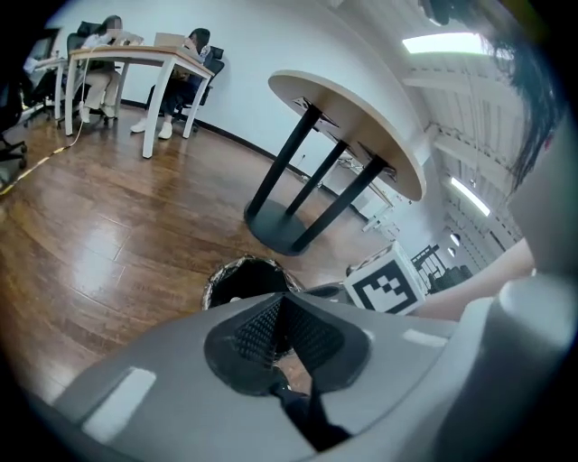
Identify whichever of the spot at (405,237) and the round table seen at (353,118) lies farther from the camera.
the spot at (405,237)

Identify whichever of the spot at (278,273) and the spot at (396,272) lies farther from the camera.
the spot at (278,273)

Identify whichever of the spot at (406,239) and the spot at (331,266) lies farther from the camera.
the spot at (406,239)

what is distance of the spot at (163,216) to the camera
53.0 centimeters

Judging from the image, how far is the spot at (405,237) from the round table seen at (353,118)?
591.3 centimeters

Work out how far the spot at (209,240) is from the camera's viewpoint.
61.0 centimeters

